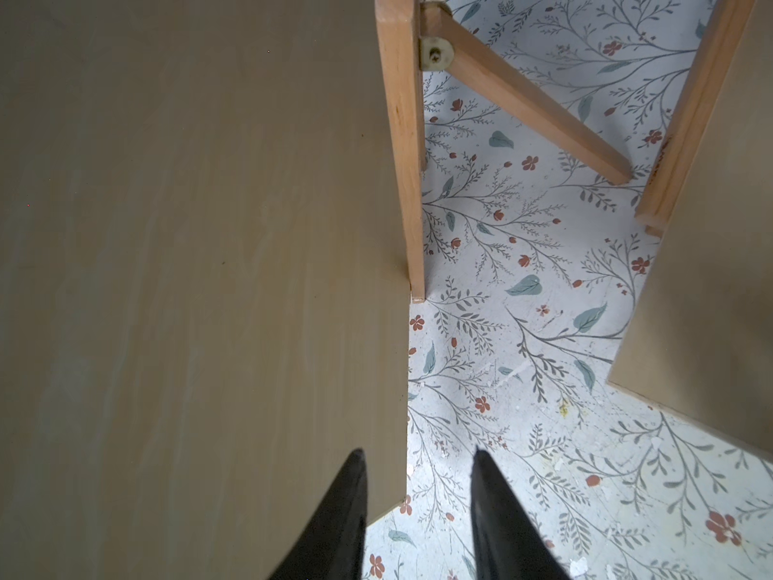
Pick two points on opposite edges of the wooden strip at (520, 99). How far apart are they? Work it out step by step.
True size ≈ 2.4 cm
Edge pixels: (509, 113), (533, 83)
Apparent size = sqrt((533 - 509)^2 + (113 - 83)^2) = 38 px
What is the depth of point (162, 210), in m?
0.106
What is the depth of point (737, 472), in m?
0.230
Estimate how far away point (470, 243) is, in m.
0.363
